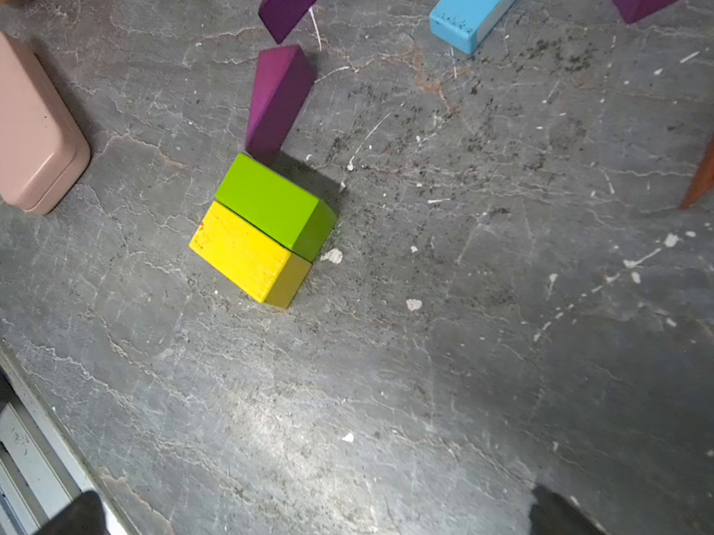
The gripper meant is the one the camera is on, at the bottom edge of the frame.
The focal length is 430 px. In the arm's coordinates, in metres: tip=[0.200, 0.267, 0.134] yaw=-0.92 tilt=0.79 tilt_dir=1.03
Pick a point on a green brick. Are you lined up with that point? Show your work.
Green brick: at (265, 197)
Where the gripper would land if lowered straight down: (419, 445)
Gap right in the image: about -0.071 m
Gap up in the image: about 0.117 m
Image right, in the arm's axes = (cos(yaw), sin(yaw)) = (cos(-0.92), sin(-0.92)) = (0.606, -0.796)
Image up, in the arm's axes = (-sin(yaw), cos(yaw)) = (0.796, 0.606)
Move = gap right * image right + gap up * image up = -0.071 * (0.606, -0.796) + 0.117 * (0.796, 0.606) = (0.050, 0.127) m
Target = tip + move = (0.200, 0.267) + (0.050, 0.127) = (0.250, 0.394) m
Distance to move = sqrt(0.050^2 + 0.127^2) = 0.136 m
Lined up (within 0.02 m)? 0.136 >= 0.02, so no
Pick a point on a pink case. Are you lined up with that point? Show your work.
Pink case: at (31, 142)
Where the gripper would land if lowered straight down: (419, 445)
Gap right in the image: about -0.267 m
Gap up in the image: about 0.187 m
Image right, in the arm's axes = (cos(yaw), sin(yaw)) = (cos(-0.92), sin(-0.92)) = (0.606, -0.796)
Image up, in the arm's axes = (-sin(yaw), cos(yaw)) = (0.796, 0.606)
Move = gap right * image right + gap up * image up = -0.267 * (0.606, -0.796) + 0.187 * (0.796, 0.606) = (-0.013, 0.326) m
Target = tip + move = (0.200, 0.267) + (-0.013, 0.326) = (0.187, 0.593) m
Distance to move = sqrt((-0.013)^2 + 0.326^2) = 0.326 m
Lined up (within 0.02 m)? 0.326 >= 0.02, so no
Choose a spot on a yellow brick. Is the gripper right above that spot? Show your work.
Yellow brick: at (243, 253)
Where the gripper would land if lowered straight down: (419, 445)
Gap right in the image: about -0.083 m
Gap up in the image: about 0.089 m
Image right, in the arm's axes = (cos(yaw), sin(yaw)) = (cos(-0.92), sin(-0.92)) = (0.606, -0.796)
Image up, in the arm's axes = (-sin(yaw), cos(yaw)) = (0.796, 0.606)
Move = gap right * image right + gap up * image up = -0.083 * (0.606, -0.796) + 0.089 * (0.796, 0.606) = (0.021, 0.120) m
Target = tip + move = (0.200, 0.267) + (0.021, 0.120) = (0.221, 0.387) m
Distance to move = sqrt(0.021^2 + 0.120^2) = 0.122 m
Lined up (within 0.02 m)? 0.122 >= 0.02, so no
